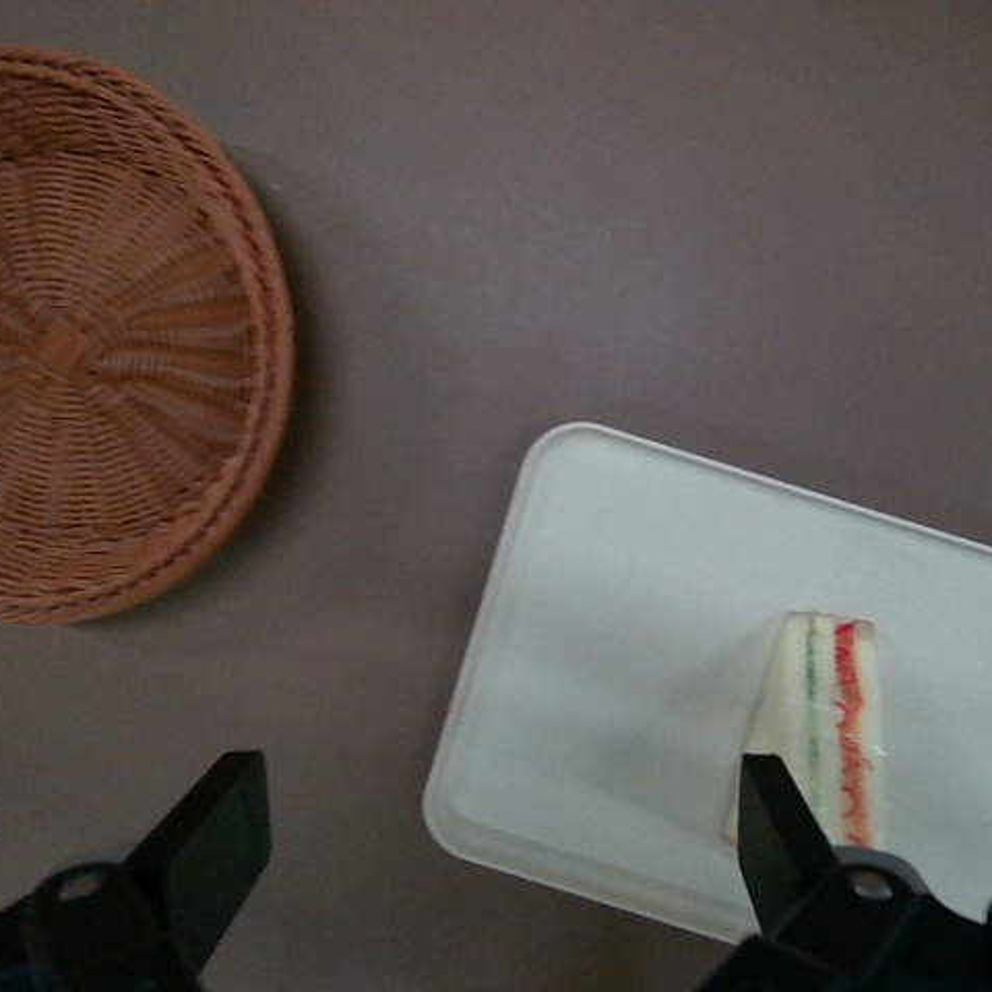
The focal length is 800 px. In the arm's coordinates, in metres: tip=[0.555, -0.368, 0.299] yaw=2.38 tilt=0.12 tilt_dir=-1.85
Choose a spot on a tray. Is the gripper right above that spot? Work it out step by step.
Tray: at (604, 641)
Going straight down, the gripper lands at: (575, 566)
Gap right in the image ~ 0.017 m
Gap up in the image ~ -0.044 m
Image right, in the arm's axes = (cos(yaw), sin(yaw)) = (cos(2.38), sin(2.38)) = (-0.724, 0.690)
Image up, in the arm's axes = (-sin(yaw), cos(yaw)) = (-0.690, -0.724)
Move = gap right * image right + gap up * image up = 0.017 * (-0.724, 0.690) + (-0.044) * (-0.690, -0.724) = (0.018, 0.044) m
New position = tip + move = (0.555, -0.368) + (0.018, 0.044) = (0.573, -0.324) m
Length of the move = sqrt(0.018**2 + 0.044**2) = 0.048 m
Lined up (within 0.02 m)? 0.048 >= 0.02, so no
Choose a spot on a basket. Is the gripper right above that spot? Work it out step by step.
Basket: at (81, 342)
Going straight down, the gripper lands at: (575, 566)
Gap right in the image ~ -0.275 m
Gap up in the image ~ 0.130 m
Image right, in the arm's axes = (cos(yaw), sin(yaw)) = (cos(2.38), sin(2.38)) = (-0.724, 0.690)
Image up, in the arm's axes = (-sin(yaw), cos(yaw)) = (-0.690, -0.724)
Move = gap right * image right + gap up * image up = -0.275 * (-0.724, 0.690) + 0.130 * (-0.690, -0.724) = (0.109, -0.284) m
New position = tip + move = (0.555, -0.368) + (0.109, -0.284) = (0.664, -0.652) m
Length of the move = sqrt(0.109**2 + (-0.284)**2) = 0.304 m
Lined up (within 0.02 m)? 0.304 >= 0.02, so no
